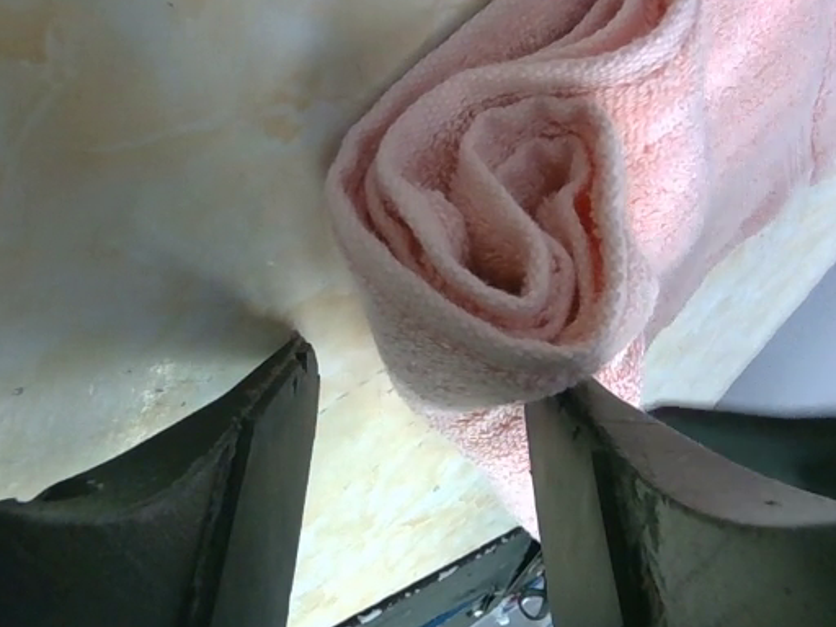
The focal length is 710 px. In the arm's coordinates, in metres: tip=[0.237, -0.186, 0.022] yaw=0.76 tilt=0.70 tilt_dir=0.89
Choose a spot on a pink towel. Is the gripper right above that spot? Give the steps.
Pink towel: at (595, 141)
Spot straight below the gripper: (367, 307)
Error right in the image ≈ 0.033 m
Error up in the image ≈ 0.046 m
Image right, in the arm's axes = (cos(yaw), sin(yaw)) = (cos(0.76), sin(0.76)) = (0.725, 0.689)
Image up, in the arm's axes = (-sin(yaw), cos(yaw)) = (-0.689, 0.725)
Move = error right × image right + error up × image up = 0.033 × (0.725, 0.689) + 0.046 × (-0.689, 0.725) = (-0.008, 0.056) m
Target = tip + move = (0.237, -0.186) + (-0.008, 0.056) = (0.229, -0.130) m
Length of the move = √((-0.008)² + 0.056²) = 0.057 m
Lined up (within 0.02 m)? 0.057 ≥ 0.02, so no
